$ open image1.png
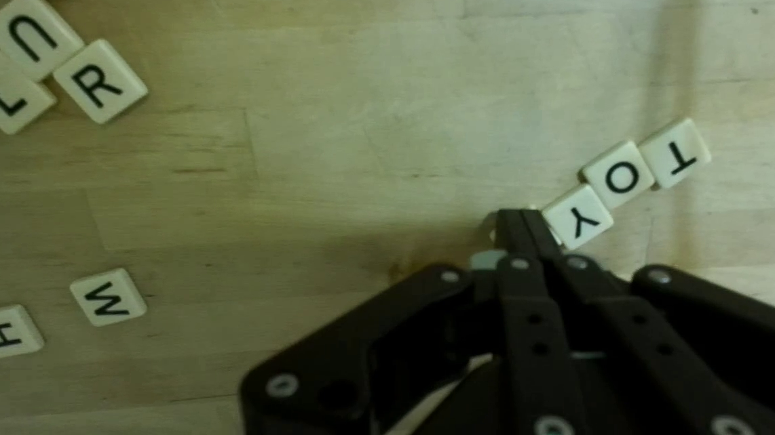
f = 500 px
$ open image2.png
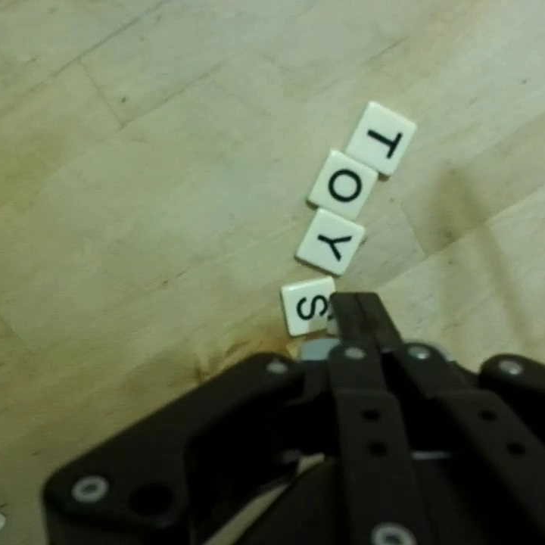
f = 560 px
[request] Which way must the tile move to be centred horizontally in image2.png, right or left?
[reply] left
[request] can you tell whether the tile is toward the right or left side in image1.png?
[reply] left
